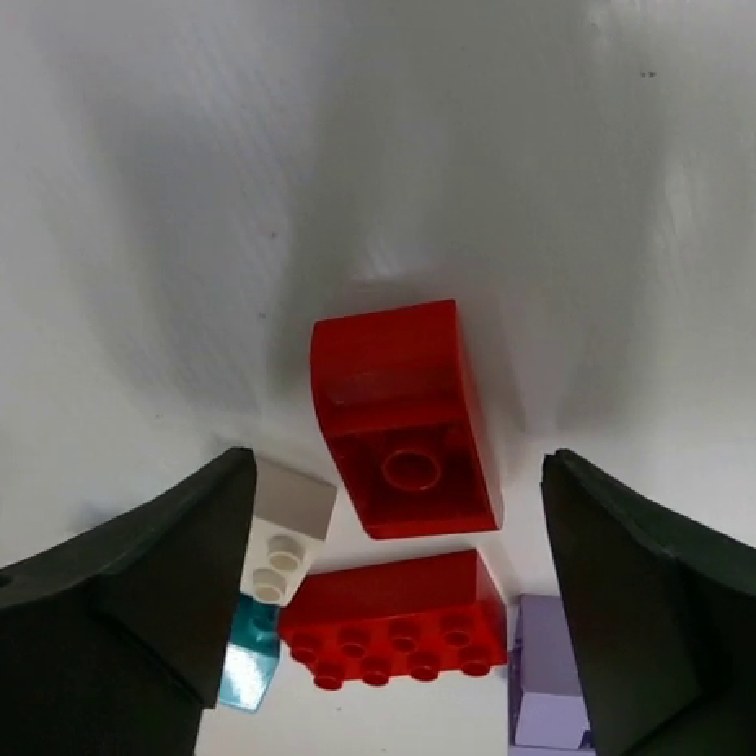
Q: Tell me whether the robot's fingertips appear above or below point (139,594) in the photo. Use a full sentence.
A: In the photo, the robot's fingertips are above point (139,594).
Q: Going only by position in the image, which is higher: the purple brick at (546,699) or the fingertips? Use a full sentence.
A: The fingertips are higher in the image.
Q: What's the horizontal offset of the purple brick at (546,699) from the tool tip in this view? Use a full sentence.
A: For the fingers to line up with the purple brick at (546,699), the hand should shift 4.1 centimetres to the right.
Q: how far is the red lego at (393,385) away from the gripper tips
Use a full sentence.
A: Distance from the claw tips to the red lego at (393,385) is estimated at 2.6 centimetres.
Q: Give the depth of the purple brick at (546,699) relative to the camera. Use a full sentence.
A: From the lens, the purple brick at (546,699) is about 17.5 centimetres away.
